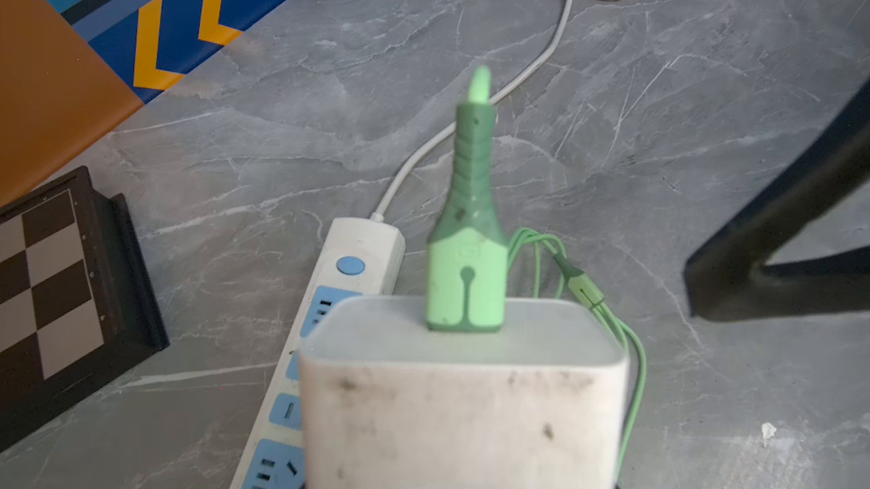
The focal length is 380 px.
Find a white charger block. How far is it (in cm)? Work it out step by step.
Location: (461, 430)
Edge pixels: (306, 450), (618, 450)
Span in the image = 618 − 306 = 312 px
Physical span ≈ 5.0 cm
Depth = focal length × physical span ÷ span in the image = 380 × 5.0 ÷ 312 = 6.1 cm
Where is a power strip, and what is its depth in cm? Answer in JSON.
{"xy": [362, 247], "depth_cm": 26.7}
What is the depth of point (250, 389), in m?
0.261
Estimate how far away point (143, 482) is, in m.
0.240
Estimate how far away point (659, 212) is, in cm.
29.8
